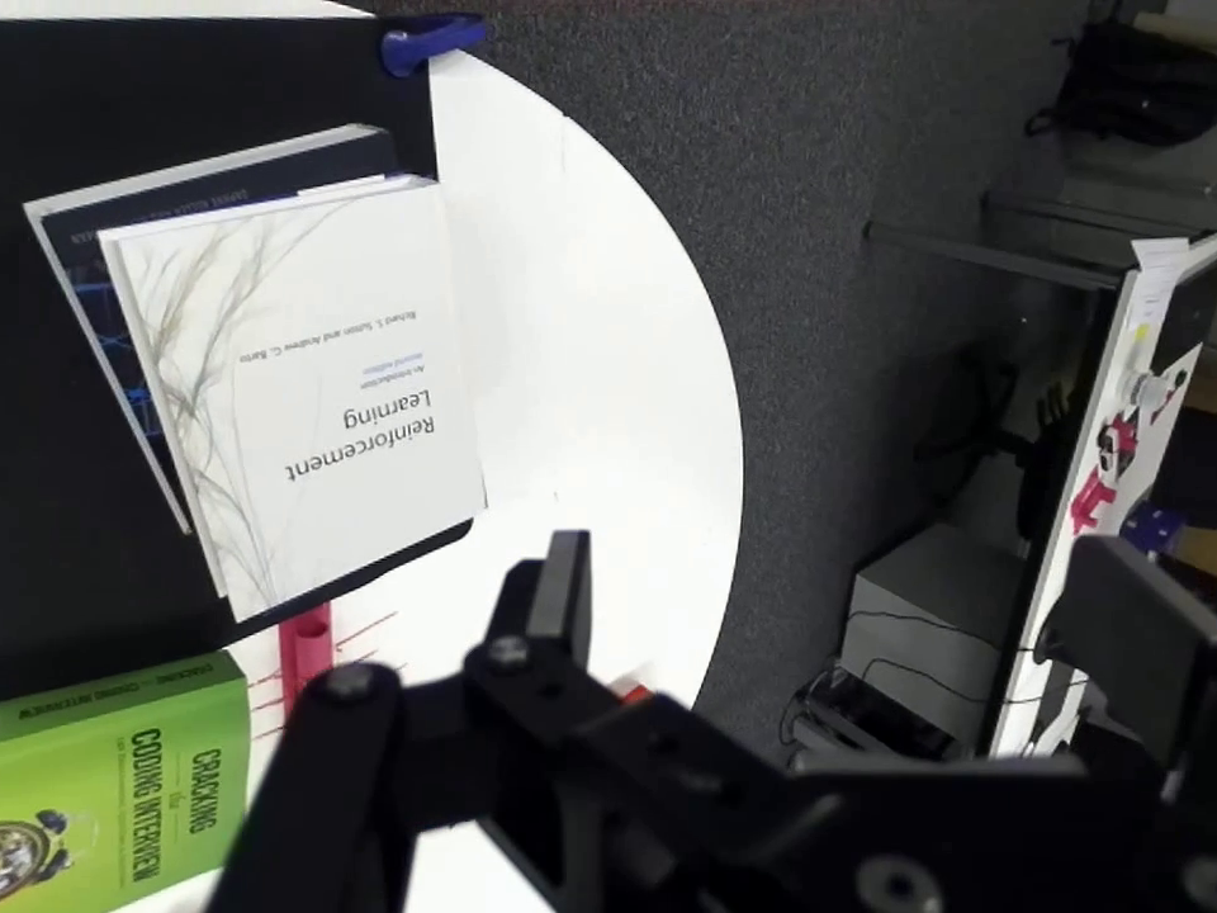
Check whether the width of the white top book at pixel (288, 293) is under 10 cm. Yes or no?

no

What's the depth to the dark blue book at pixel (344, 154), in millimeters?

556 mm

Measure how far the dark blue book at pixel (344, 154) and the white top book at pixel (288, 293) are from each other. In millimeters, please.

126 mm

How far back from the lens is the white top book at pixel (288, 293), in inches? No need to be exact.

19 in

